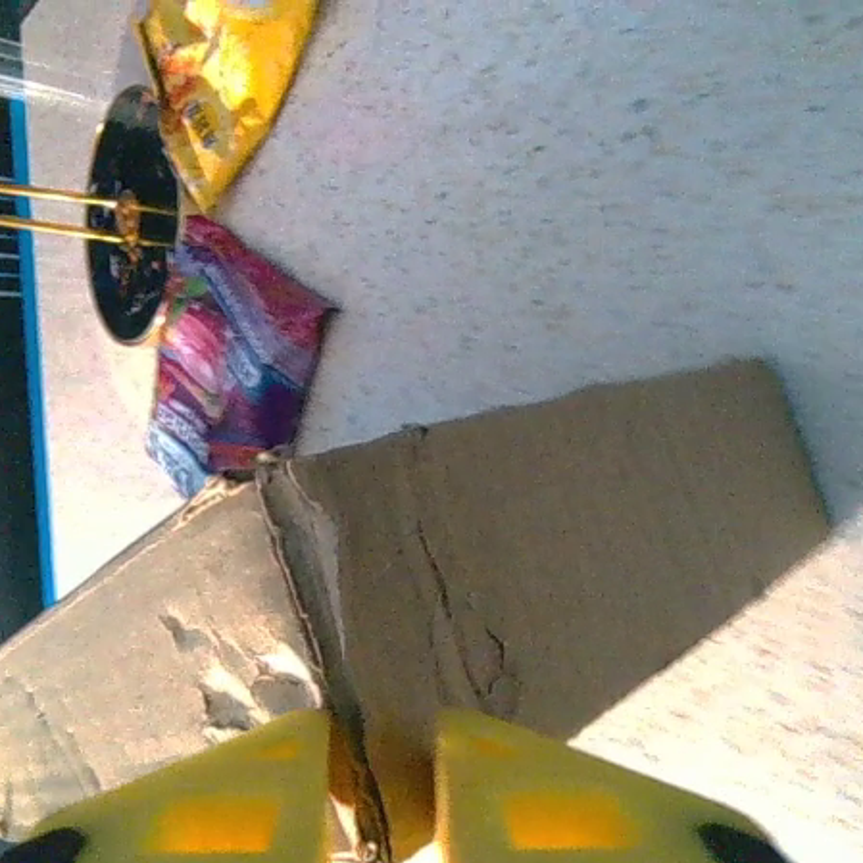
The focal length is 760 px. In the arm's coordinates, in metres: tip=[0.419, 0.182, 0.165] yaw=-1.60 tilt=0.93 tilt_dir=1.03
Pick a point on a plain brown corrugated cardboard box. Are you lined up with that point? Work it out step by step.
Plain brown corrugated cardboard box: pixel (512, 566)
Where the gripper would land if lowered vertically: (534, 693)
Offset right in the picture ~ -0.007 m
Offset up in the picture ~ 0.018 m
Picture right, in the arm's axes = (cos(yaw), sin(yaw)) = (cos(-1.60), sin(-1.60)) = (-0.029, -1.000)
Picture up, in the arm's axes = (-sin(yaw), cos(yaw)) = (1.000, -0.029)
Move = offset right * picture right + offset up * picture up = -0.007 * (-0.029, -1.000) + 0.018 * (1.000, -0.029) = (0.018, 0.006) m
New position = tip + move = (0.419, 0.182) + (0.018, 0.006) = (0.437, 0.188) m
Length of the move = sqrt(0.018**2 + 0.006**2) = 0.019 m
Lined up (within 0.02 m)? 0.019 < 0.02, so yes
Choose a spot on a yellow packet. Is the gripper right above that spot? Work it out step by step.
Yellow packet: pixel (221, 56)
Where the gripper would land if lowered vertically: (534, 693)
Offset right in the picture ~ -0.266 m
Offset up in the picture ~ 0.220 m
Picture right, in the arm's axes = (cos(yaw), sin(yaw)) = (cos(-1.60), sin(-1.60)) = (-0.029, -1.000)
Picture up, in the arm's axes = (-sin(yaw), cos(yaw)) = (1.000, -0.029)
Move = offset right * picture right + offset up * picture up = -0.266 * (-0.029, -1.000) + 0.220 * (1.000, -0.029) = (0.228, 0.260) m
New position = tip + move = (0.419, 0.182) + (0.228, 0.260) = (0.647, 0.442) m
Length of the move = sqrt(0.228**2 + 0.260**2) = 0.346 m
Lined up (within 0.02 m)? 0.346 >= 0.02, so no
